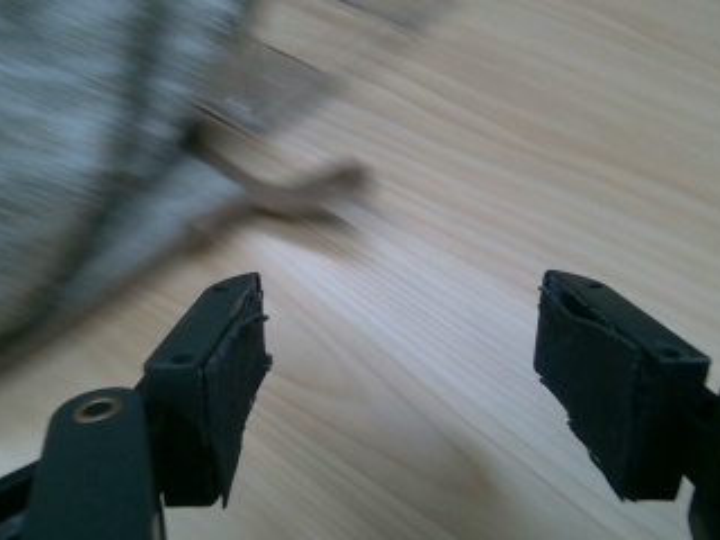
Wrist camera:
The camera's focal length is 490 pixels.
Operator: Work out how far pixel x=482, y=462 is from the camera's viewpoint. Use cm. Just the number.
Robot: 12
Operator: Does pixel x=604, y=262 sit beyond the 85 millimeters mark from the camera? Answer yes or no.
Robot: Yes.
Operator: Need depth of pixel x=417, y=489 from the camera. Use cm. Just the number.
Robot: 12
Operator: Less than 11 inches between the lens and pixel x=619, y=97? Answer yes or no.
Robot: Yes.
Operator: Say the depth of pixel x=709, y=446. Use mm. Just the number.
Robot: 64
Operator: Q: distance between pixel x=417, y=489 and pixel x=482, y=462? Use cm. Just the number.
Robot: 2
